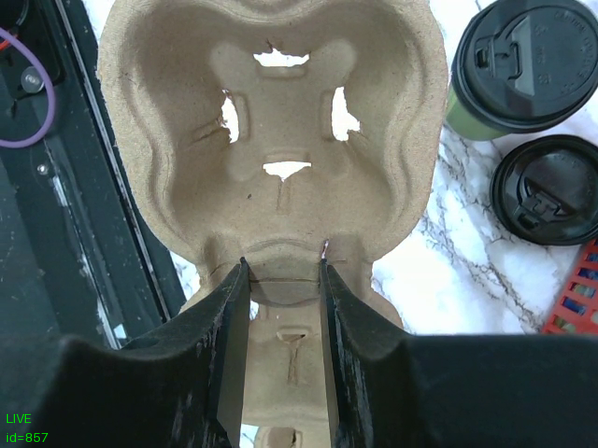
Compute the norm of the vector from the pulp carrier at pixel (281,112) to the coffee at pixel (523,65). 17.6cm.
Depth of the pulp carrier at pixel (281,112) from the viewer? 15.2cm.
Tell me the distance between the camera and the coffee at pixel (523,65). 22.9cm.
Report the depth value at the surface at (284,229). 14.4cm.
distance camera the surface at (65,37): 40.9cm.
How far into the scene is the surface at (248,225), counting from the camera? 14.7cm.
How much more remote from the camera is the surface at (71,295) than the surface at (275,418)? 22.1cm.
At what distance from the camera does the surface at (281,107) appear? 15.0cm.
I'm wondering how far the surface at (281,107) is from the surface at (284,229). 5.1cm.
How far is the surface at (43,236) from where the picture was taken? 42.1cm.
